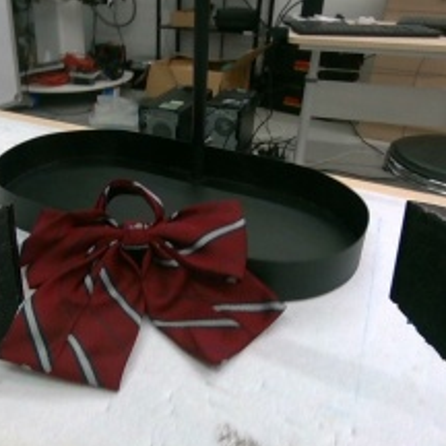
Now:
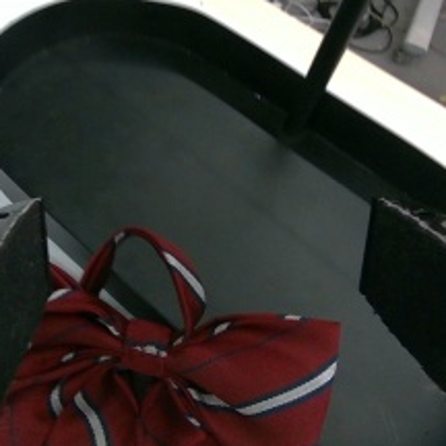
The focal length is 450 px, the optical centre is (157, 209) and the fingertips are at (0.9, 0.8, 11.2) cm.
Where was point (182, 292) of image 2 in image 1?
[152, 203]
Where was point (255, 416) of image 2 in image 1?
[205, 244]
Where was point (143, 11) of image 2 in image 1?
[87, 139]
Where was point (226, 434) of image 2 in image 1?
[192, 260]
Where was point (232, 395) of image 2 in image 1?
[190, 237]
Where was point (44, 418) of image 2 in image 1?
[83, 293]
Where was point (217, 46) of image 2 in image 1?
[139, 147]
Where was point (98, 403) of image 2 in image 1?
[114, 275]
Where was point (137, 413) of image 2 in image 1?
[140, 275]
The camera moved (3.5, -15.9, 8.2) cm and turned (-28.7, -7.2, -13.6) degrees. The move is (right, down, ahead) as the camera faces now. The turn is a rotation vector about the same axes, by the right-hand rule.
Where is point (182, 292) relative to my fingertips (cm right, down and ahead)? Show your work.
In image 1: (152, 203)
Lens distortion: small
Corrected for the turn = (152, 203) rotated by (28.7, 7.2, 13.6) degrees = (245, -38)
Parallax in y = -38 - 292 = -330 px
Pixels from centre = -38 - 209 = -247 px
Depth = (focal length · move down - pixels from centre · move ahead) / parallax = (450 · (-15.9) - (-247) · 8.2) / (-330) = (-7155 - (-2025.4)) / (-330) = -5129.6 / (-330) = 15.5 cm
Right of the camera = (x - centre x) · depth / focal length = (182 - 157) · 15.5 / 450 = 0.9 cm
Down from the camera = (y - centre y) · depth / focal length = (292 - 209) · 15.5 / 450 = 2.9 cm
Offset = (right, down, depth) - fingertips = (0.9, 2.9, 15.5) - (0.9, 0.8, 11.2) = (0.0, 2.1, 4.3) cm
If I closed now, would that point be between the fingertips? no
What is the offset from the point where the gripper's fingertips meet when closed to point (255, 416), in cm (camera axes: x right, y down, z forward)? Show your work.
In image 1: (205, 244)
Lens distortion: small
Corrected for the turn = (205, 244) rotated by (28.7, 7.2, 13.6) degrees = (289, 26)
Parallax in y = 26 - 416 = -390 px
Pixels from centre = 26 - 209 = -183 px
Depth = (focal length · move down - pixels from centre · move ahead) / parallax = (450 · (-15.9) - (-183) · 8.2) / (-390) = (-7155 - (-1500.6)) / (-390) = -5654.4 / (-390) = 14.5 cm
Right of the camera = (x - centre x) · depth / focal length = (255 - 157) · 14.5 / 450 = 3.2 cm
Down from the camera = (y - centre y) · depth / focal length = (416 - 209) · 14.5 / 450 = 6.7 cm
Offset = (right, down, depth) - fingertips = (3.2, 6.7, 14.5) - (0.9, 0.8, 11.2) = (2.3, 5.9, 3.3) cm
If I closed now, would that point be between the fingertips? no
